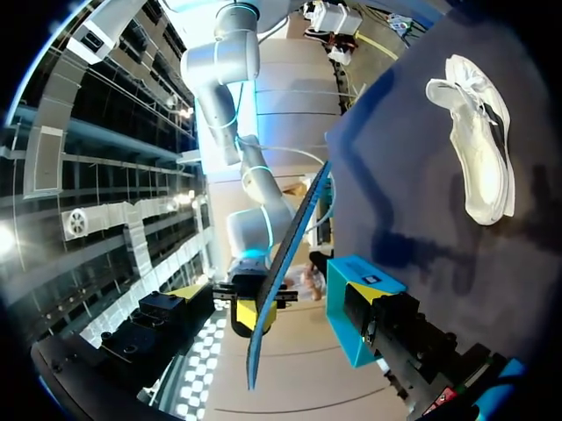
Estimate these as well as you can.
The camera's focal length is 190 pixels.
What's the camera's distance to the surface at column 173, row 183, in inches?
229in.

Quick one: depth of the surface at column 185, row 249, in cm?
573cm.

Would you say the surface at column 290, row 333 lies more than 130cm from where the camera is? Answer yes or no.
Yes.

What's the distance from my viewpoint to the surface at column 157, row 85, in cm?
386cm.

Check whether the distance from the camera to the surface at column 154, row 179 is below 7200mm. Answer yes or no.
Yes.

